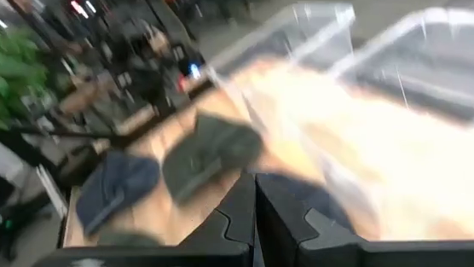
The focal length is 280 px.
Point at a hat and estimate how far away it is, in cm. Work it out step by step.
Position in the image: (219, 149)
Edge pixels: (162, 173), (248, 125)
Apparent size = √((248 − 162)² + (173 − 125)²) = 98 px
Physical size ≈ 21.3 cm
Depth = focal length × physical size / apparent size = 280 × 21.3 / 98 = 60.9 cm
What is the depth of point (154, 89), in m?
0.803
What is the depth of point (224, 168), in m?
0.495
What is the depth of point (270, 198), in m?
0.085
